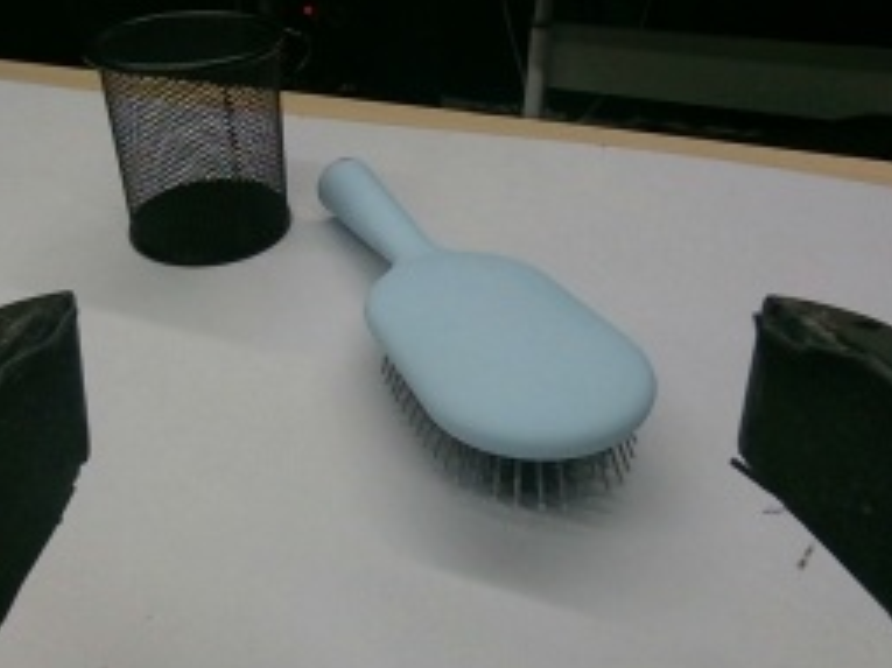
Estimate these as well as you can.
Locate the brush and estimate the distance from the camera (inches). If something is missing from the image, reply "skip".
(487, 334), 10 inches

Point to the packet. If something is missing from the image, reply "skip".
skip

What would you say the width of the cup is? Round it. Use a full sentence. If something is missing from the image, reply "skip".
The cup is approximately 3 inches in width.

